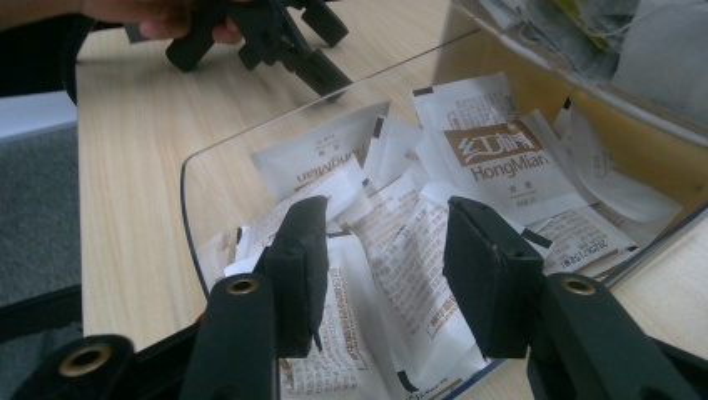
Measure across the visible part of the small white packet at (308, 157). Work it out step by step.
Actual span ≈ 5.5 cm
Endpoints: (264, 178), (373, 127)
Span in pixels = sqrt((373 - 264)^2 + (178 - 127)^2) = 120 px
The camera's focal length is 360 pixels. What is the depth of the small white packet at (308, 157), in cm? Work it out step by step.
Depth = focal length * actual span / span in pixels = 360 * 5.5 / 120 = 16.5 cm
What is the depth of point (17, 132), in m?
1.039
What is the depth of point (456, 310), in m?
0.116
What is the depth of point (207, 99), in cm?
26.7
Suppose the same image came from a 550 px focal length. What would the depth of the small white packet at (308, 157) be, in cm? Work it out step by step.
Depth = focal length * actual span / span in pixels = 550 * 5.5 / 120 = 25.2 cm
